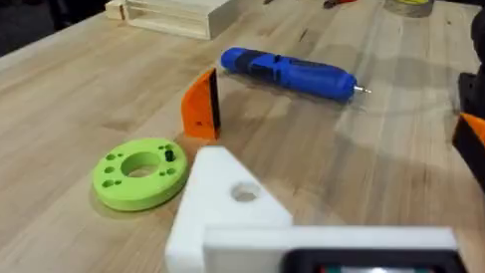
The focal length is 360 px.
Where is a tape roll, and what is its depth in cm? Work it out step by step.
Position in the image: (410, 4)
Edges: (385, 4), (432, 4)
Size in the image = 432 - 385 = 47 px
True size ~ 10.1 cm
Distance = focal length * true size / size in the image = 360 * 10.1 / 47 = 77.4 cm
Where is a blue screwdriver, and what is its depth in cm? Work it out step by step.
Position in the image: (318, 79)
Edges: (222, 55), (370, 92)
Size in the image = sqrt((370 - 222)**2 + (92 - 55)**2) = 153 px
True size ~ 22.5 cm
Distance = focal length * true size / size in the image = 360 * 22.5 / 153 = 52.9 cm
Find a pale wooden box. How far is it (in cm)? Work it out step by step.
Position in the image: (180, 10)
Edges: (124, 2), (235, 19)
Size in the image = sqrt((235 - 124)**2 + (19 - 2)**2) = 112 px
True size ~ 21.0 cm
Distance = focal length * true size / size in the image = 360 * 21.0 / 112 = 67.5 cm
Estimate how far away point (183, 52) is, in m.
0.615
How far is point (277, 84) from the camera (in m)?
0.525
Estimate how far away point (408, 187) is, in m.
0.378
